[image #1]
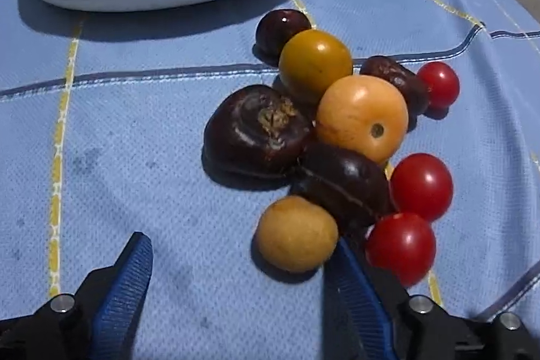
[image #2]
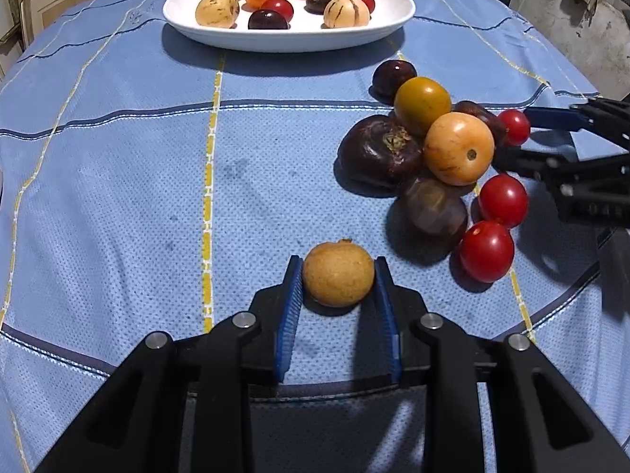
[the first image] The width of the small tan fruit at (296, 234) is 2.8 centimetres.
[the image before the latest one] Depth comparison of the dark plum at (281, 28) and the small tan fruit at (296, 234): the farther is the dark plum.
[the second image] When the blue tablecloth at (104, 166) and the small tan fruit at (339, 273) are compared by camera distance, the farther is the blue tablecloth.
